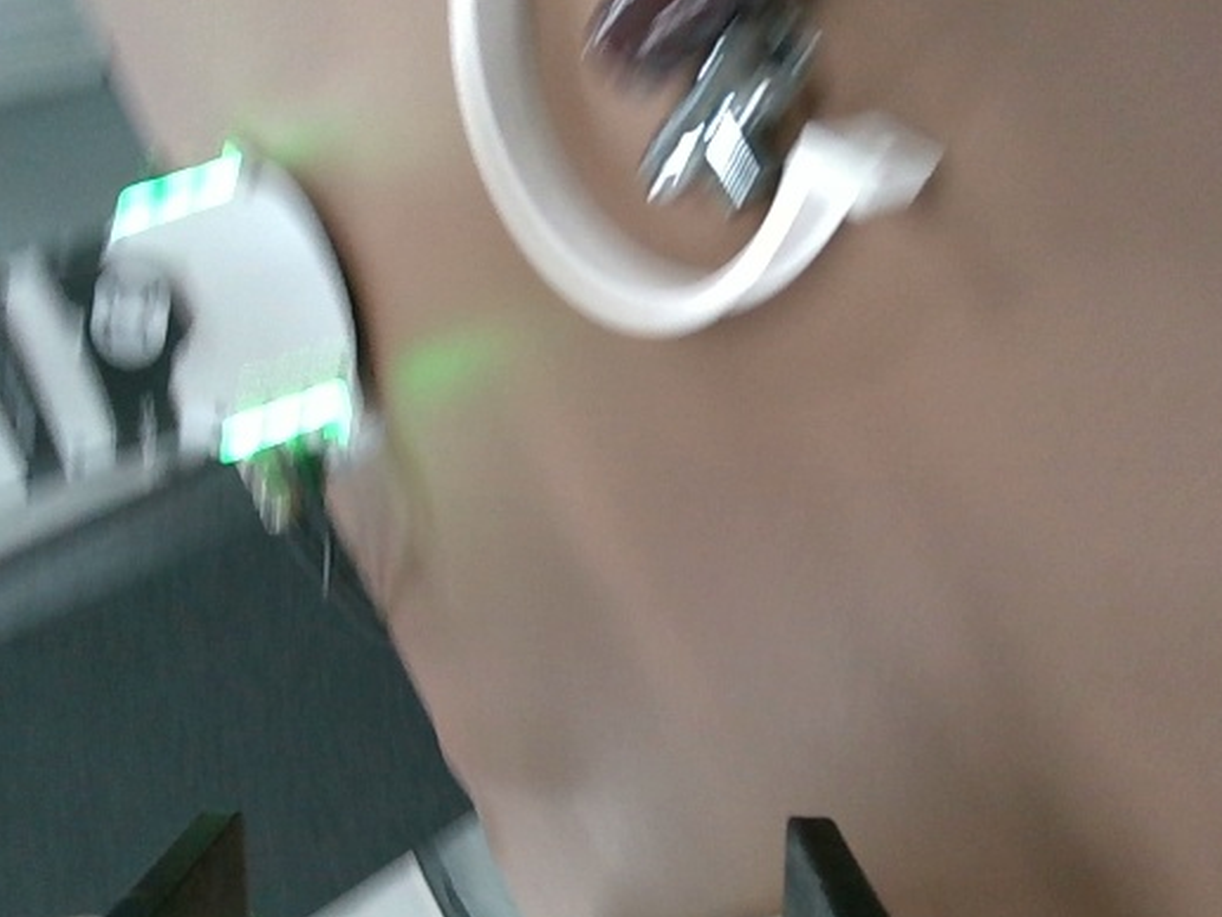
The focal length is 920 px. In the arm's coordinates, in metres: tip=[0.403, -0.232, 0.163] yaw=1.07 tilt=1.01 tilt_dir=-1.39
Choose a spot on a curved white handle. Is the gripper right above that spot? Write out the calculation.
Curved white handle: pixel (861, 166)
Going straight down, the gripper lands at: (1012, 507)
Error right in the picture ≈ -0.052 m
Error up in the picture ≈ 0.082 m
Picture right, in the arm's axes = (cos(yaw), sin(yaw)) = (cos(1.07), sin(1.07)) = (0.480, 0.877)
Picture up, in the arm's axes = (-sin(yaw), cos(yaw)) = (-0.877, 0.480)
Move = error right * picture right + error up * picture up = -0.052 * (0.480, 0.877) + 0.082 * (-0.877, 0.480) = (-0.097, -0.006) m
New position = tip + move = (0.403, -0.232) + (-0.097, -0.006) = (0.306, -0.238) m
Length of the move = sqrt((-0.097)^2 + (-0.006)^2) = 0.097 m
Lined up (within 0.02 m)? 0.097 >= 0.02, so no
